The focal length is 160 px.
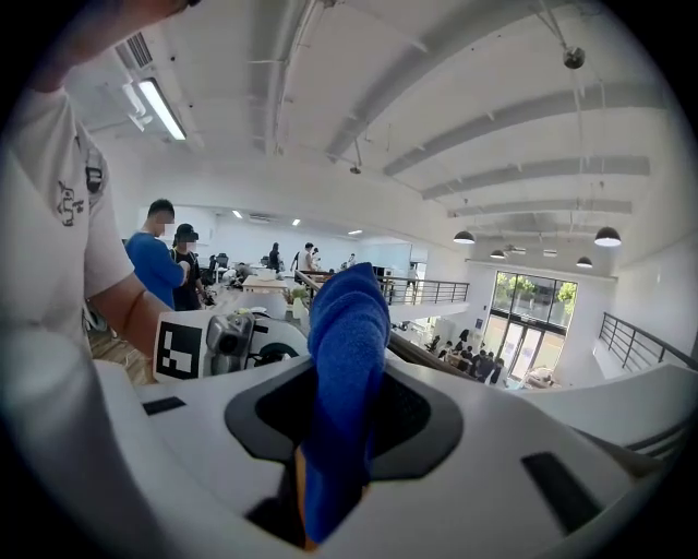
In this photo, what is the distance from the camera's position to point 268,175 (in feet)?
9.661

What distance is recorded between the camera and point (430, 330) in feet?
26.406

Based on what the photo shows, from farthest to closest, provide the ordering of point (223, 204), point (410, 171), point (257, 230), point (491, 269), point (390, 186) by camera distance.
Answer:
point (257, 230)
point (491, 269)
point (390, 186)
point (410, 171)
point (223, 204)

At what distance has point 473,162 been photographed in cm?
254.4

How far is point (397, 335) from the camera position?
742 millimetres

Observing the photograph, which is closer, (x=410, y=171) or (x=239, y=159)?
(x=239, y=159)

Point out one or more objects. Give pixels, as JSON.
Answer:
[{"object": "bunched-up blue cloth", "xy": [347, 349]}]

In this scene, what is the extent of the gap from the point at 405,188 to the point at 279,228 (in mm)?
5677

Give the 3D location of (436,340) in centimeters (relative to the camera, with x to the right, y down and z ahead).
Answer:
(435.9, 308.1, 734.8)

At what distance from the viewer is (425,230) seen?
4961 mm

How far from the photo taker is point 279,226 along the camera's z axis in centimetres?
720.5

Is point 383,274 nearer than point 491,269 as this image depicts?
Yes

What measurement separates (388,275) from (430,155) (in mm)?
3458

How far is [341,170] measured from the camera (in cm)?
353.0

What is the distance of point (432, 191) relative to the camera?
421.3 centimetres

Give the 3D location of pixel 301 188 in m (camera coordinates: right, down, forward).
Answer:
(-1.039, -1.970, 3.292)

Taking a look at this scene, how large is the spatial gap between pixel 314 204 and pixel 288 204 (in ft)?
1.909

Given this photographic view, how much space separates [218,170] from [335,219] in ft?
9.160
